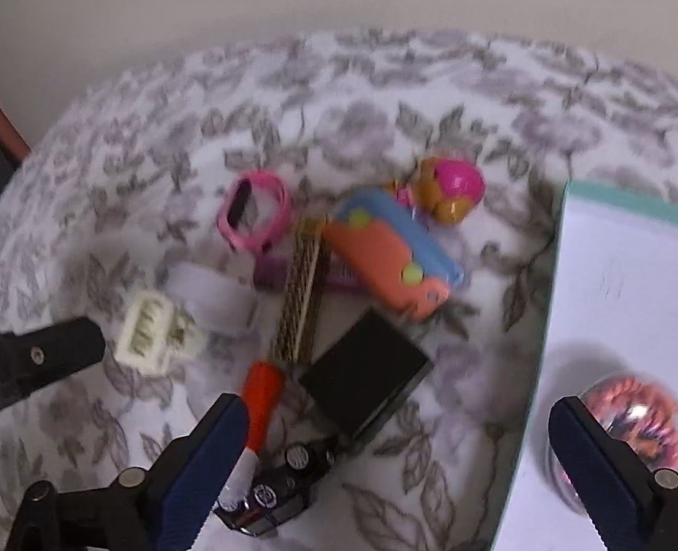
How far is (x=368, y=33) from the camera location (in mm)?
372

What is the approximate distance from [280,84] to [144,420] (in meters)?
0.33

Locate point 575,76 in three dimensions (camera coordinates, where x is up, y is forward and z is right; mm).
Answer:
(187, 267, 208)

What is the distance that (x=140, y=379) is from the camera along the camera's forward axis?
23.5 centimetres

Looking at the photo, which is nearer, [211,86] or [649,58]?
[649,58]

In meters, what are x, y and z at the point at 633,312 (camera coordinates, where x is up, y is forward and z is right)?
(-0.020, 0.166, 0.161)

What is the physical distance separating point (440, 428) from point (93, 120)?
64.8cm

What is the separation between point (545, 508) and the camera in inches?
5.38

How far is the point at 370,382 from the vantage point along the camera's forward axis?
165 millimetres

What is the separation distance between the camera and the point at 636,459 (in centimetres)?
6.1

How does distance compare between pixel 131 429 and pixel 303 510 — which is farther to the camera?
pixel 131 429

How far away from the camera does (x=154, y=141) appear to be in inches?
14.96

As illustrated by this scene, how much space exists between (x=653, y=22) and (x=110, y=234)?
585 mm

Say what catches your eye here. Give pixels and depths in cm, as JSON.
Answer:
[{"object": "teal-rimmed tray", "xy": [581, 315], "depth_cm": 17.5}]

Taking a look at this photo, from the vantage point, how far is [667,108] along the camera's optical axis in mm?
227

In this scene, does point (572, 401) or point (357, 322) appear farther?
point (357, 322)

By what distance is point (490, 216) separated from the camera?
8.73 inches

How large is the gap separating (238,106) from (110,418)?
1.008ft
